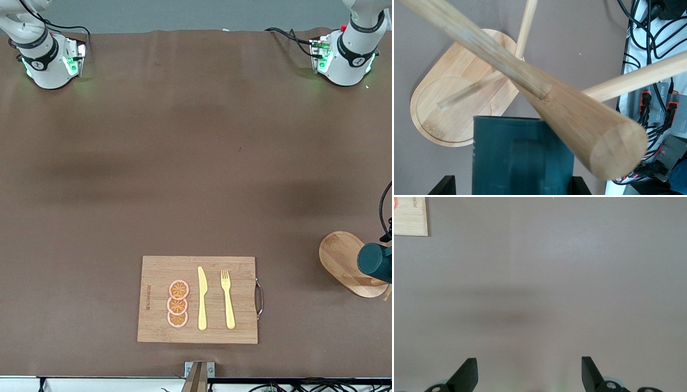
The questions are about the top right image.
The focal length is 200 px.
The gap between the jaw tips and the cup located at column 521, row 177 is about six centimetres.
